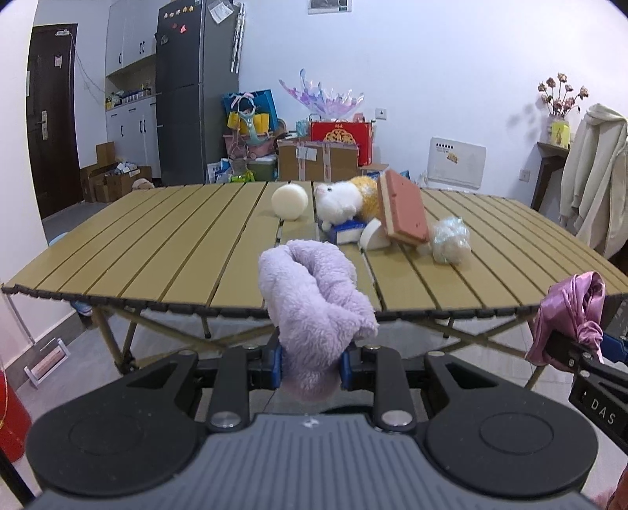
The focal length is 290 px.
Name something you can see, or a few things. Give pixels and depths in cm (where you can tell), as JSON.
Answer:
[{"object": "scrunchie", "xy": [568, 314]}, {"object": "white plush toy", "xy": [342, 199], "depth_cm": 38.4}, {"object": "dark fridge", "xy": [195, 94], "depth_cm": 182.5}, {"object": "blue-white packet", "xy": [348, 230], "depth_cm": 41.1}, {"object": "red gift box", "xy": [342, 136], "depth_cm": 173.9}, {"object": "pink sponge block", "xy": [404, 207], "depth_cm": 38.1}]

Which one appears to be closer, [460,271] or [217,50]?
[460,271]

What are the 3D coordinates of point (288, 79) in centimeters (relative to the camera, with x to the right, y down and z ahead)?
(-20.3, -150.5, 208.2)

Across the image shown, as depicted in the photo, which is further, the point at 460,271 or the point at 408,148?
the point at 408,148

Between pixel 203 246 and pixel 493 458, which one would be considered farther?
pixel 203 246

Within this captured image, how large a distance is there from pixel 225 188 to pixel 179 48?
76.31 inches

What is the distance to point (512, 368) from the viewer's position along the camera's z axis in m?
0.78

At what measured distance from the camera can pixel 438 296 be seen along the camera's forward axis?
307mm

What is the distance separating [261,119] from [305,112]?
350 millimetres

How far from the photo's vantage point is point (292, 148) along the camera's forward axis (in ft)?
5.60

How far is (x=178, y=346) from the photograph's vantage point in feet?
2.88

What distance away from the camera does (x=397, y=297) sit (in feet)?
1.00

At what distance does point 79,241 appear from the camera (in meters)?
0.43

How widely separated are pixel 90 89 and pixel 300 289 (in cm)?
381.4

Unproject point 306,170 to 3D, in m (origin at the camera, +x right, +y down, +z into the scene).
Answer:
(-0.040, -0.565, 1.742)

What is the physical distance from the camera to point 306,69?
2000 millimetres

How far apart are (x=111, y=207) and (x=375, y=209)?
637mm

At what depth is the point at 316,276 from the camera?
14.4 centimetres
